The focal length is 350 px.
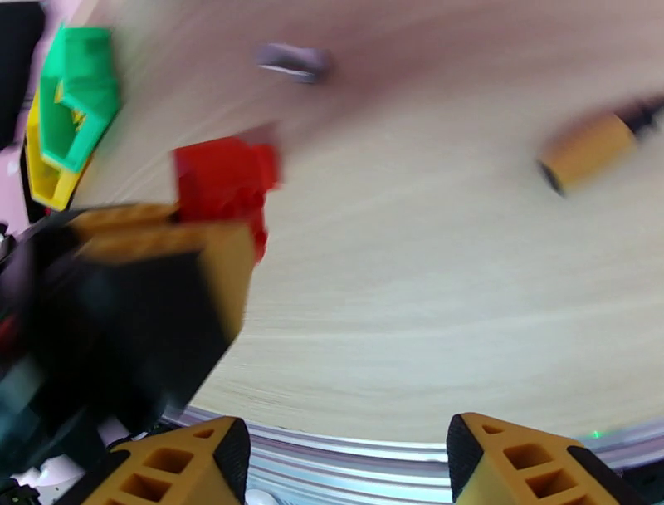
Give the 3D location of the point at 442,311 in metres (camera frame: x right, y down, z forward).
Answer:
(0.061, 0.030, 0.208)

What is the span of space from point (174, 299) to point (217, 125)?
0.203 metres

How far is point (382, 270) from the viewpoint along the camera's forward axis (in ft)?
0.717

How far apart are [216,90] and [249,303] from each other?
0.579ft

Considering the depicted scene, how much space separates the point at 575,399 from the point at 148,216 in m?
0.263

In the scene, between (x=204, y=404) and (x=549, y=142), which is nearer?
(x=549, y=142)

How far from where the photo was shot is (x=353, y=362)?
25.1 cm

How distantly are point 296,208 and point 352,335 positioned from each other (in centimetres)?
9.5

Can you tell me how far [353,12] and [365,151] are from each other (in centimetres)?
9.3

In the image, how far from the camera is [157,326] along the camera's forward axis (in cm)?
8.3

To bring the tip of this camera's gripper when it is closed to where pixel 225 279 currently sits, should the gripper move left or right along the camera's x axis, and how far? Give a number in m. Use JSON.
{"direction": "left", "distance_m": 0.037}

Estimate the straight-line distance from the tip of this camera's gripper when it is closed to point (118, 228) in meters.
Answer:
0.106

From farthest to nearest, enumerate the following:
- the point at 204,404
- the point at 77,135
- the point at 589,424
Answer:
the point at 204,404 > the point at 77,135 > the point at 589,424

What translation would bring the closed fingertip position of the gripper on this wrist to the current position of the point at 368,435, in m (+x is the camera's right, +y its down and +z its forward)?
(0.018, 0.097, 0.180)

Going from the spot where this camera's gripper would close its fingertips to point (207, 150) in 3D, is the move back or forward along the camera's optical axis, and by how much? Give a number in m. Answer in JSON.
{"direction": "forward", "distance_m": 0.030}

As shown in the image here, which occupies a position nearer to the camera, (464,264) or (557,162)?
(557,162)

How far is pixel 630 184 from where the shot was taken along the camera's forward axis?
133 mm

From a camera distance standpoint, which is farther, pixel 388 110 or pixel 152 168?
pixel 152 168

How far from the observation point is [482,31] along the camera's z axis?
14.5 cm

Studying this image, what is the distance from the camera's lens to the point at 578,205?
5.99 inches

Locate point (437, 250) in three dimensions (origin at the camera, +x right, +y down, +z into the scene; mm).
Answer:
(54, -7, 198)

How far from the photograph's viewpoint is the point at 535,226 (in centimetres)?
16.7

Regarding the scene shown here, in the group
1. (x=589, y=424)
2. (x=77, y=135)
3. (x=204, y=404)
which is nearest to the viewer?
(x=589, y=424)

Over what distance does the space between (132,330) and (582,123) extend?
210 millimetres

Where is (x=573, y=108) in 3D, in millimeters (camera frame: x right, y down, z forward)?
(121, -81, 137)

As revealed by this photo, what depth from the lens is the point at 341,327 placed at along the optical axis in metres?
0.246

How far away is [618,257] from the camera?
0.482ft
